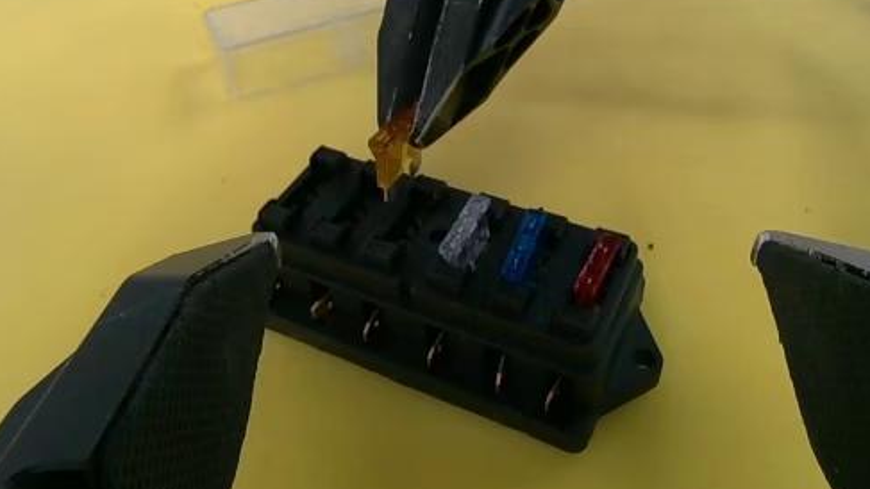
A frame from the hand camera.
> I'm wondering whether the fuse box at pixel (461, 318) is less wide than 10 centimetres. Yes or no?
Yes
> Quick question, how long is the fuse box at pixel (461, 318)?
close to 10.4 centimetres
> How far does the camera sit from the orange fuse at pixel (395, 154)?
Close to 14.9 centimetres.
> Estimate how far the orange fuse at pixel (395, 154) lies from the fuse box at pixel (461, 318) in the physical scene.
About 4.0 centimetres.
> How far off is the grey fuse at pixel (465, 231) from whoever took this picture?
About 16.3 centimetres.
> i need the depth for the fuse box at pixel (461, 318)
I'd estimate 15.7 centimetres.
